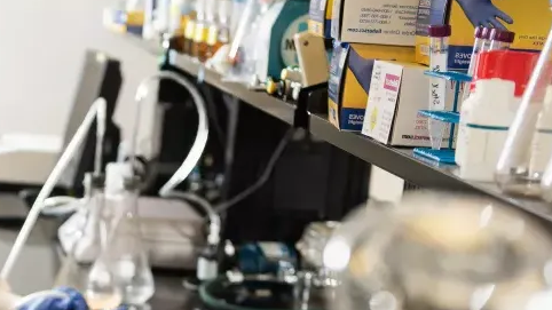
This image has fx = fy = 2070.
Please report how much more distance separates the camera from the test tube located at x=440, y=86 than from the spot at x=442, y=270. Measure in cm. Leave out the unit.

70

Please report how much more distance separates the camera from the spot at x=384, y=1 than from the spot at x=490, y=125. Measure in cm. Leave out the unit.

39

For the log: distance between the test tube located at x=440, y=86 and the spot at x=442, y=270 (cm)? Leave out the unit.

74

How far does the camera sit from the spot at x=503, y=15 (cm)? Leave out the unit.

191

